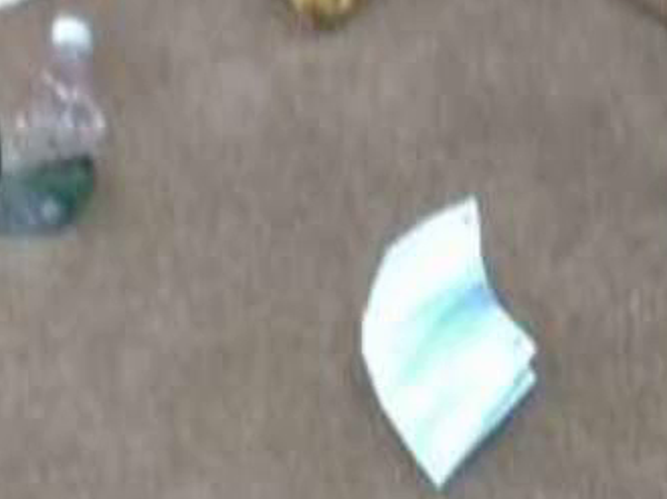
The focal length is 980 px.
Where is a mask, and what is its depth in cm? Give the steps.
Pixel: (443, 336)
Opposite edges: (366, 377), (514, 317)
Span in the image = sqrt((514 - 366)**2 + (377 - 317)**2) = 160 px
Real span ~ 9.4 cm
Depth = focal length * real span / span in the image = 980 * 9.4 / 160 = 57.6 cm
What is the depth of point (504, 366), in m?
0.584
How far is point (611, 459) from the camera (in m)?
0.572
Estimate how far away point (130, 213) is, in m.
0.743
